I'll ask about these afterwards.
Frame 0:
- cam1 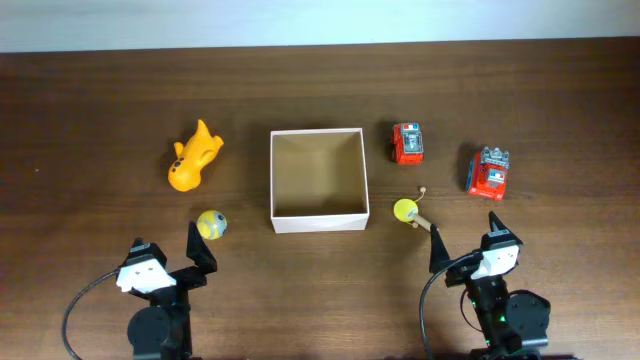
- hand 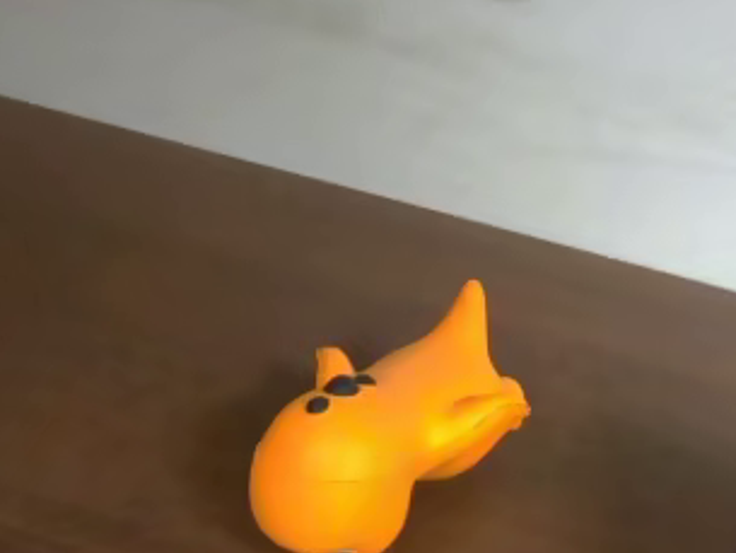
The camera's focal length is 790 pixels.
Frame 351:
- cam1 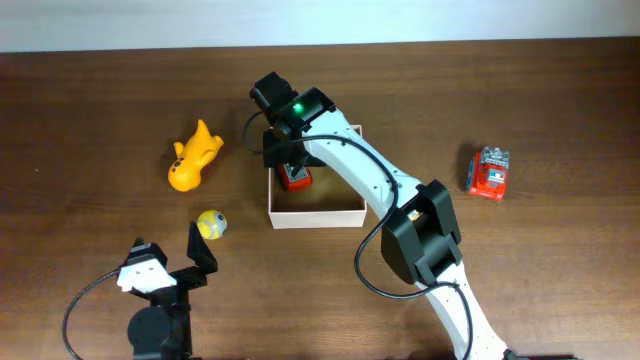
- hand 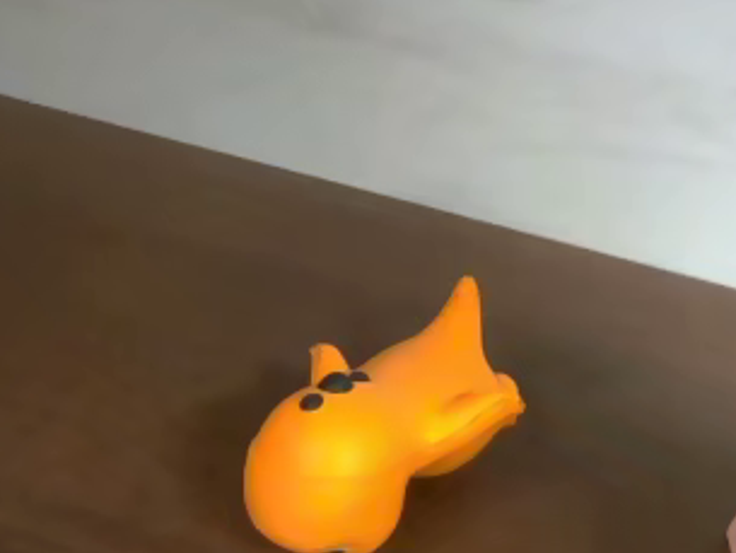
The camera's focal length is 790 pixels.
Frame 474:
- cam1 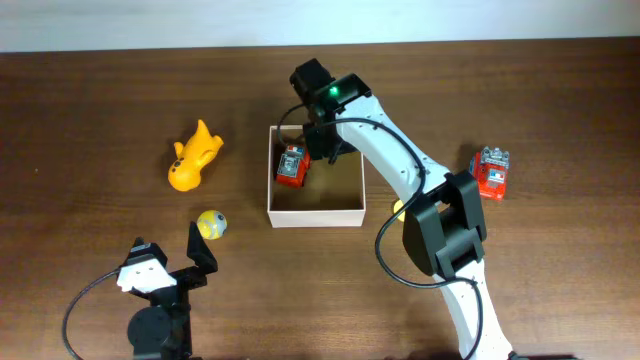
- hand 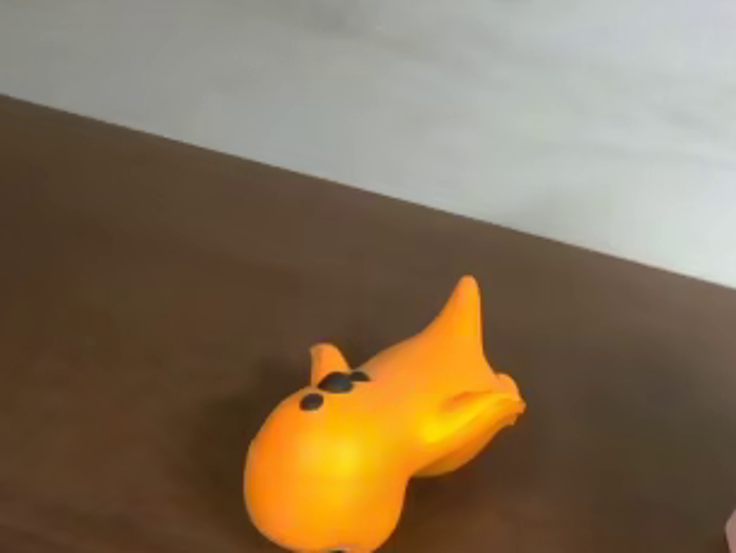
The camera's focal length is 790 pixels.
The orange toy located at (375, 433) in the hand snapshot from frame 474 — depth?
0.288 m.
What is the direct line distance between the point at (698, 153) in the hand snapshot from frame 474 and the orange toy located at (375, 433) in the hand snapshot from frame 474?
0.405 m.
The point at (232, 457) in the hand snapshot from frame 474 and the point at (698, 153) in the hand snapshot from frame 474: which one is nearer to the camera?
The point at (232, 457) in the hand snapshot from frame 474.
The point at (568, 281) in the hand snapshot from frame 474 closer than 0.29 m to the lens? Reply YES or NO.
NO.
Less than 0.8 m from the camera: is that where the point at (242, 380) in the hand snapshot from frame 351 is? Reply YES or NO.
YES.
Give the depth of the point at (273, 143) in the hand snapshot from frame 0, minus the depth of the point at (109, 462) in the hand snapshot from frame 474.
0.311 m.
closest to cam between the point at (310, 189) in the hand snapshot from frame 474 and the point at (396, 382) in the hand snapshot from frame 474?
The point at (396, 382) in the hand snapshot from frame 474.
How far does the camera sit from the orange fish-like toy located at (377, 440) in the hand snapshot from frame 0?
0.286 m.
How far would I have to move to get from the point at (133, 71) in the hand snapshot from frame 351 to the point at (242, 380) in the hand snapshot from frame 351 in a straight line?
0.349 m.
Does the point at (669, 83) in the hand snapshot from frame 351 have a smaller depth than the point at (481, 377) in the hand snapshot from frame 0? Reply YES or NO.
NO.
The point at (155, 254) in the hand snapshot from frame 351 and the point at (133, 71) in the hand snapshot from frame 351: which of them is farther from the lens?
The point at (133, 71) in the hand snapshot from frame 351.
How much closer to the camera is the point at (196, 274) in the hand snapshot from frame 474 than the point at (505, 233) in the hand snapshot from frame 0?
0.146 m.
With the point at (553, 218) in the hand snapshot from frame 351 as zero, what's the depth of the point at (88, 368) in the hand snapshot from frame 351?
-0.238 m.
